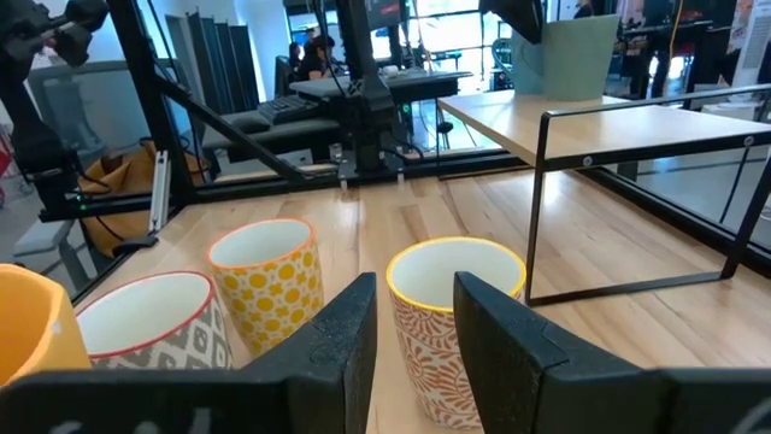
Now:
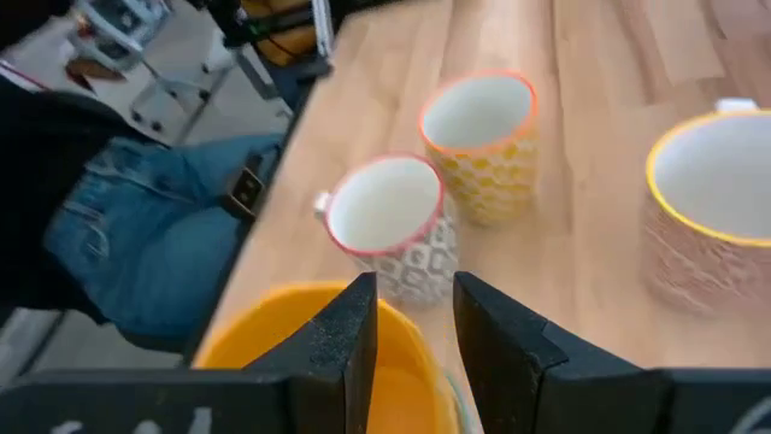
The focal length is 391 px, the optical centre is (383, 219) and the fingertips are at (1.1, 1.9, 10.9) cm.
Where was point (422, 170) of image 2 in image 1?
[195, 281]
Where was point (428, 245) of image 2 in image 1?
[183, 350]
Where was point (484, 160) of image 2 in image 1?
[262, 277]
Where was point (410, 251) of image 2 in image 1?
[157, 353]
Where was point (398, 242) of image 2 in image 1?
[142, 343]
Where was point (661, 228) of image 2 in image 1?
[400, 317]
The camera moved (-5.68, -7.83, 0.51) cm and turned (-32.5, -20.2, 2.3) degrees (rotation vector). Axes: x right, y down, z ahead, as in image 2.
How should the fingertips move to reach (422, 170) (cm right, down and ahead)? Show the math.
Same point in image 1: (195, 281)
Lens distortion: small
Corrected for the turn = (195, 281) rotated by (32.5, 20.2, -2.3) degrees = (339, 57)
Shift in y = 57 - 170 = -113 px
Pixels from centre = 57 - 219 = -162 px
Depth = (focal length * move down - pixels from centre * move ahead) / shift = (391 * (-7.83) - (-162) * 0.51) / (-113) = (-3061.53 - (-82.62)) / (-113) = -2978.91 / (-113) = 26.4 cm
Right of the camera = (x - centre x) * depth / focal length = (422 - 383) * 26.4 / 391 = 2.6 cm
Down from the camera = (y - centre y) * depth / focal length = (170 - 219) * 26.4 / 391 = -3.3 cm
Offset = (right, down, depth) - fingertips = (2.6, -3.3, 26.4) - (1.1, 1.9, 10.9) = (1.5, -5.2, 15.5) cm
Would the fingertips close on that exact spot? no
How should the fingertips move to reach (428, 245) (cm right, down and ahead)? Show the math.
Same point in image 1: (183, 350)
Lens distortion: small
Corrected for the turn = (183, 350) rotated by (32.5, 20.2, -2.3) degrees = (342, 122)
Shift in y = 122 - 245 = -123 px
Pixels from centre = 122 - 219 = -97 px
Depth = (focal length * move down - pixels from centre * move ahead) / shift = (391 * (-7.83) - (-97) * 0.51) / (-123) = (-3061.53 - (-49.47)) / (-123) = -3012.06 / (-123) = 24.5 cm
Right of the camera = (x - centre x) * depth / focal length = (428 - 383) * 24.5 / 391 = 2.8 cm
Down from the camera = (y - centre y) * depth / focal length = (245 - 219) * 24.5 / 391 = 1.6 cm
Offset = (right, down, depth) - fingertips = (2.8, 1.6, 24.5) - (1.1, 1.9, 10.9) = (1.7, -0.3, 13.6) cm
Would the fingertips close on that exact spot? no
